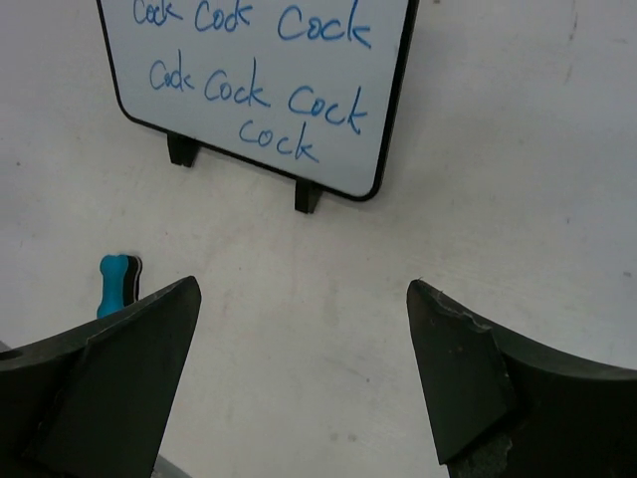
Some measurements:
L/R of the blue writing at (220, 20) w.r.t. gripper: left
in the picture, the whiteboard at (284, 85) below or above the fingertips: above
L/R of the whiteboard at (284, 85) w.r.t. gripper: left
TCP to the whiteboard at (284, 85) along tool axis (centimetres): 20.0
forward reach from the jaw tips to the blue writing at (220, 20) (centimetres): 24.0
